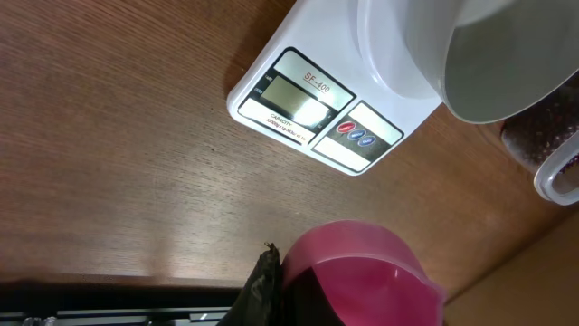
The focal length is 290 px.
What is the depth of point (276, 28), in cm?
18.4
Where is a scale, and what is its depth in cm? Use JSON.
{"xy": [345, 84], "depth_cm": 20.3}
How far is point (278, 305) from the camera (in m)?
0.067
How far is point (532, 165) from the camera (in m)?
0.324
